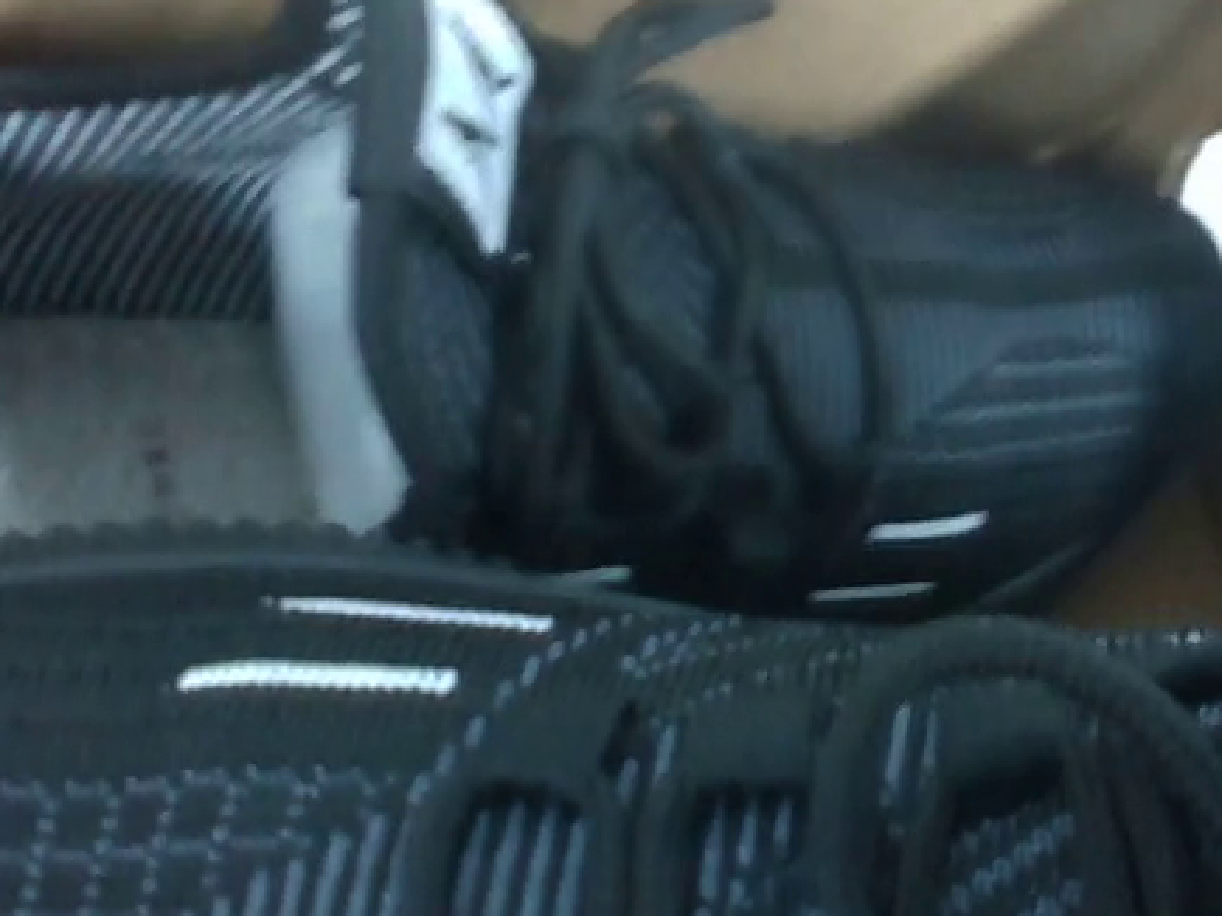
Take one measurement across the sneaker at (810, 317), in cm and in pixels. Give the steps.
Real span ≈ 16.2 cm
Edge pixels: (277, 204), (1220, 404)
Span in the image = √((1220 − 277)² + (404 − 204)²) = 964 px
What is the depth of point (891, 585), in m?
0.272
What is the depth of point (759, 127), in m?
0.290
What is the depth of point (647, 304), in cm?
22.3
